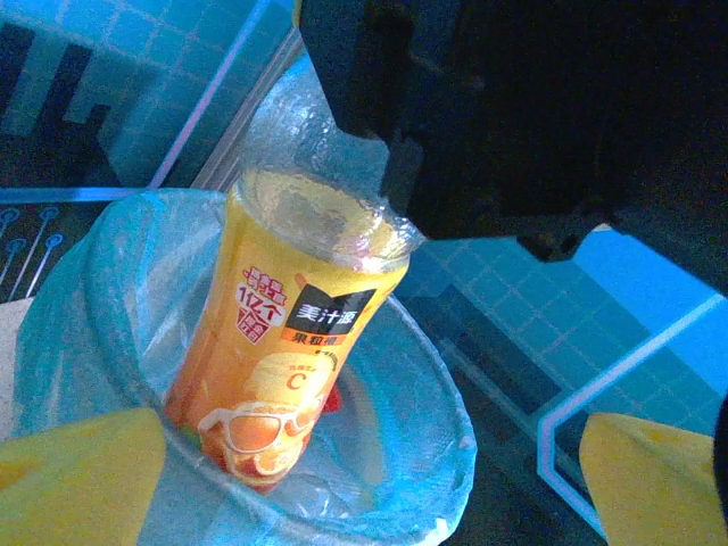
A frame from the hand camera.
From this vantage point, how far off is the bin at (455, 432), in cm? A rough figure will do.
About 30 centimeters
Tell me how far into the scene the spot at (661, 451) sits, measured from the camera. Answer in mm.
About 71 millimeters
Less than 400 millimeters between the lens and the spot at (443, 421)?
Yep
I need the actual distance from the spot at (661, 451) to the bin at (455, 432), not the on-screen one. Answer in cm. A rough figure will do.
About 25 centimeters
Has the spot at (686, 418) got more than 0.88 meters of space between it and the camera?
Nope
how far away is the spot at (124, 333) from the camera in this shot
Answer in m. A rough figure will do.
About 0.18 meters
